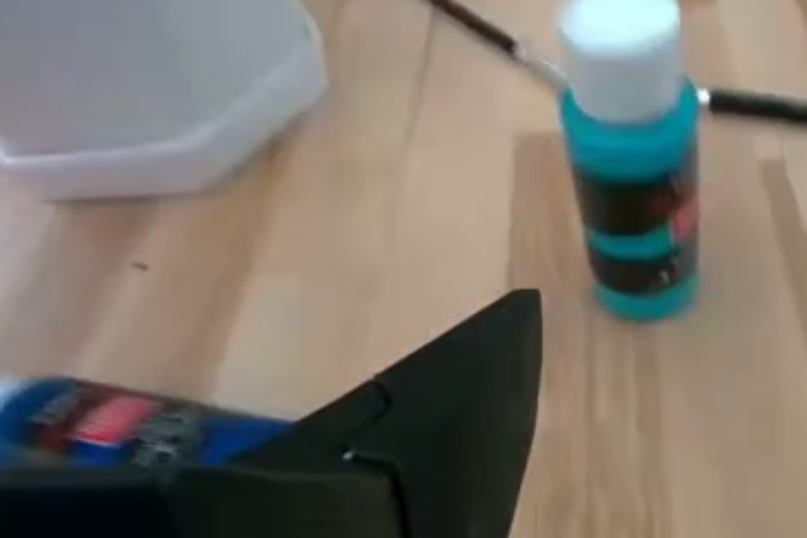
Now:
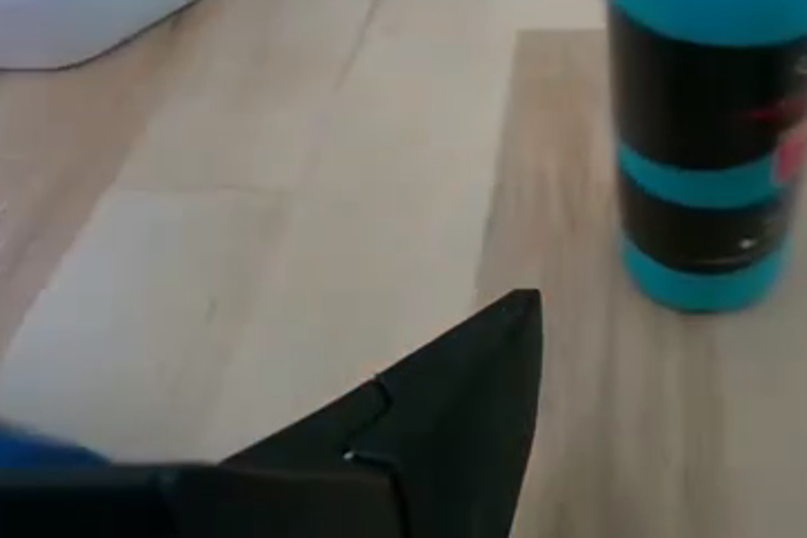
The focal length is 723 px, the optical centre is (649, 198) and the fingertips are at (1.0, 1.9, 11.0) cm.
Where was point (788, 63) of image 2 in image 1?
[667, 186]
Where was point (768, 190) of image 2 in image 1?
[670, 245]
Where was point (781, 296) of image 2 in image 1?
[697, 308]
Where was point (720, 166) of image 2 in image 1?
[641, 233]
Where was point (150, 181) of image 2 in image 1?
[279, 266]
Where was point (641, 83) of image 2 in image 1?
[591, 198]
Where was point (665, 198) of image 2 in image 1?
[613, 254]
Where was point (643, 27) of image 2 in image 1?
[586, 172]
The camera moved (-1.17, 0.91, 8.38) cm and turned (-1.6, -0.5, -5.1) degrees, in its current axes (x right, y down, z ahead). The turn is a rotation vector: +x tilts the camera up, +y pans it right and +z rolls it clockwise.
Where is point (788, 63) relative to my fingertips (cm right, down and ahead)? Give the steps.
Same point in image 1: (667, 186)
Lens distortion: small
Without the rotation = (667, 186) rotated by (1.6, 0.5, 5.1) degrees = (675, 168)
Disparity in x = 675 - 788 = -113 px
Pixels from centre = 675 - 649 = 26 px
Depth = (focal length · move right - pixels from centre · move ahead) / disparity = (723 · (-1.17) - 26 · 8.38) / (-113) = (-845.91 - 217.88) / (-113) = -1063.79 / (-113) = 9.4 cm
Right of the camera = (x - centre x) · depth / focal length = (788 - 649) · 9.4 / 723 = 1.8 cm
Down from the camera = (y - centre y) · depth / focal length = (63 - 198) · 9.4 / 723 = -1.8 cm
From the fingertips = (right, down, depth) - fingertips = (1.8, -1.8, 9.4) - (1.0, 1.9, 11.0) = (0.8, -3.7, -1.6) cm
Between the fingers? no
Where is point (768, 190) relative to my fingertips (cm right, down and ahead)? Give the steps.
Same point in image 1: (670, 245)
Lens distortion: small
Without the rotation = (670, 245) rotated by (1.6, 0.5, 5.1) degrees = (673, 227)
Disparity in x = 673 - 768 = -95 px
Pixels from centre = 673 - 649 = 24 px
Depth = (focal length · move right - pixels from centre · move ahead) / disparity = (723 · (-1.17) - 24 · 8.38) / (-95) = (-845.91 - 201.12) / (-95) = -1047.03 / (-95) = 11.0 cm
Right of the camera = (x - centre x) · depth / focal length = (768 - 649) · 11.0 / 723 = 1.8 cm
Down from the camera = (y - centre y) · depth / focal length = (190 - 198) · 11.0 / 723 = -0.1 cm
From the fingertips = (right, down, depth) - fingertips = (1.8, -0.1, 11.0) - (1.0, 1.9, 11.0) = (0.8, -2.0, 0.0) cm
Between the fingers? no
